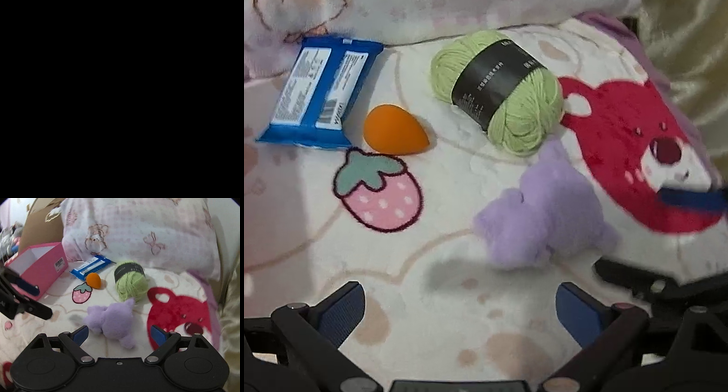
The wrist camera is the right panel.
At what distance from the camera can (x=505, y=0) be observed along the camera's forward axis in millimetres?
345

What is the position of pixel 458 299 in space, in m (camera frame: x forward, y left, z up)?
(0.241, 0.019, -0.073)

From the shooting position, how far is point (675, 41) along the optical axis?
658 millimetres

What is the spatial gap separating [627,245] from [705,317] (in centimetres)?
22.1

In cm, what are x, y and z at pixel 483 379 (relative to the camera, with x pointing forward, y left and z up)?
(21.2, 0.0, -12.4)

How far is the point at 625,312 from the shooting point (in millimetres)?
93

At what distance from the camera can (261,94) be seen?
27.2 centimetres

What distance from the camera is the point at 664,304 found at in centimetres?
15.2

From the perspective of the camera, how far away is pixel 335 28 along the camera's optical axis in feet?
0.931

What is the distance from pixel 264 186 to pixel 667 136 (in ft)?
1.361

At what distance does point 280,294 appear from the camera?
21.0 centimetres

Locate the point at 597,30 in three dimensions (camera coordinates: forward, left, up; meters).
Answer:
(0.407, -0.150, 0.217)

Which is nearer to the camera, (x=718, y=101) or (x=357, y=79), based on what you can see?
(x=357, y=79)

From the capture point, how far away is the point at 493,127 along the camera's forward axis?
0.923 feet

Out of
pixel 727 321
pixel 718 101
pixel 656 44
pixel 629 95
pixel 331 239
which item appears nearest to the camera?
pixel 727 321

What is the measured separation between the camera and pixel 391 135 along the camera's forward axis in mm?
260

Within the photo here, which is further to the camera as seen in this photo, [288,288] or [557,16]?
[557,16]

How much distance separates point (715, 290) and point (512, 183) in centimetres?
18.9

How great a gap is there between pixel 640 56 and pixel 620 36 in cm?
3.8

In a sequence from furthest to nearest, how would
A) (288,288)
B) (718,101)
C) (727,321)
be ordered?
(718,101) → (288,288) → (727,321)

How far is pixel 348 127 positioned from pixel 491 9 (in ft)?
0.676

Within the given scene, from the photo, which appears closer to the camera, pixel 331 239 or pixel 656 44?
pixel 331 239

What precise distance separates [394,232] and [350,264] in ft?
0.133
